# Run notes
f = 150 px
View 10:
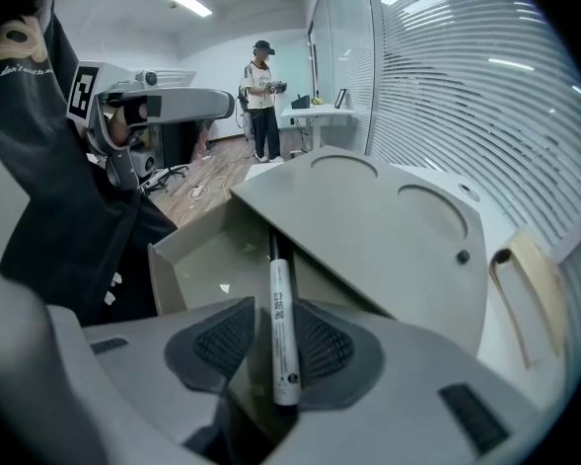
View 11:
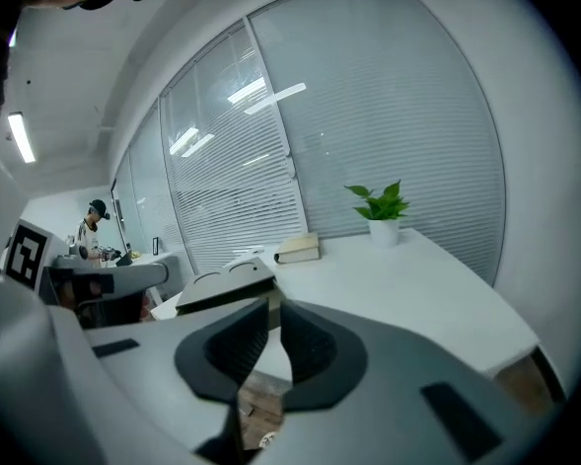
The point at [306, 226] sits 28.5 inches from the camera.
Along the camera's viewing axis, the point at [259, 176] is 29.3 inches out.
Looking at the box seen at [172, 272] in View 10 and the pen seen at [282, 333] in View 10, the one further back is the box.
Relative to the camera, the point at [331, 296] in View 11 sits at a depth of 11.9 inches.
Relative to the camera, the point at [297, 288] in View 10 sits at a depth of 4.8 inches.
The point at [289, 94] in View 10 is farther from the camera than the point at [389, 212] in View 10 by 82.3 inches.
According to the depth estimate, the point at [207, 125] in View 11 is 30.0 inches from the camera.
